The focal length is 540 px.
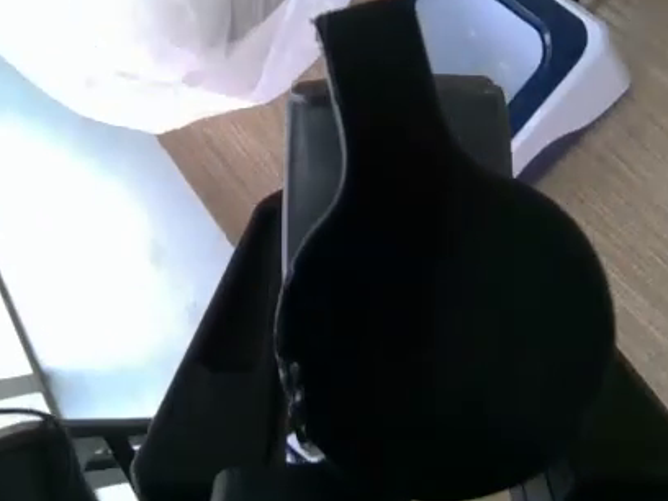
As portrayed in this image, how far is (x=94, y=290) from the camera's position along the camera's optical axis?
157.2 cm

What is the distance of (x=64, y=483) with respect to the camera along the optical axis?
431 mm

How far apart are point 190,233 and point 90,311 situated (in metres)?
0.463

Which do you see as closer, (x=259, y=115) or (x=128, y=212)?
(x=259, y=115)

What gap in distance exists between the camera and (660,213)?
0.214m

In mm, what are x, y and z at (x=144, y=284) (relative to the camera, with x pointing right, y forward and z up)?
(-518, 1460, -90)

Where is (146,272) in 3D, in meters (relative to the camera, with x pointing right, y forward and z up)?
(-0.513, 1.457, -0.058)

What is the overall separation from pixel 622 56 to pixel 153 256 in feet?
4.501

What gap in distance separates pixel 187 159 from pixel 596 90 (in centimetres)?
24.9

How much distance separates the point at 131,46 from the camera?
1.099 feet

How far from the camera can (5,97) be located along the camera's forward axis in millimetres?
1893

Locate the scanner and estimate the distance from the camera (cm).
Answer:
(511, 41), 19.7 cm

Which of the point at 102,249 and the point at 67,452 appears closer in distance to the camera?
the point at 67,452

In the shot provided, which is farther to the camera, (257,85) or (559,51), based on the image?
(257,85)

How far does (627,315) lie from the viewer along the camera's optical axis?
0.218 metres

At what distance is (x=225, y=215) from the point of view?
33.5cm

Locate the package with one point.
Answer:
(171,33)

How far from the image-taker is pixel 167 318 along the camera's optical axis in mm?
1412

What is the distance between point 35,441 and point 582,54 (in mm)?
462
